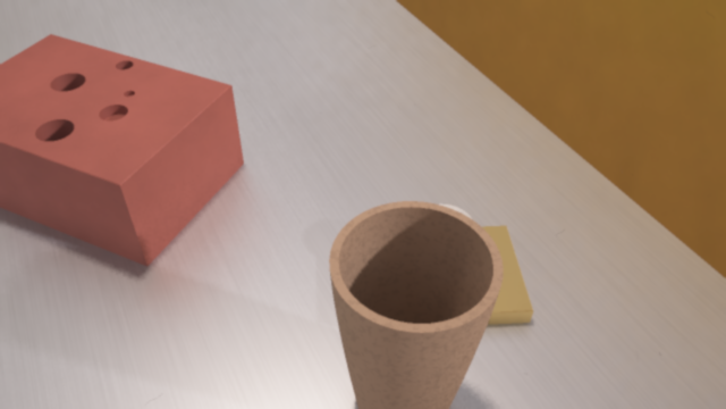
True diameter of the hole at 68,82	0.8 inches
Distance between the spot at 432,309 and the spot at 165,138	7.0 inches
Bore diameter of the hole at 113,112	0.7 inches
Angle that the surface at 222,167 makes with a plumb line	0°
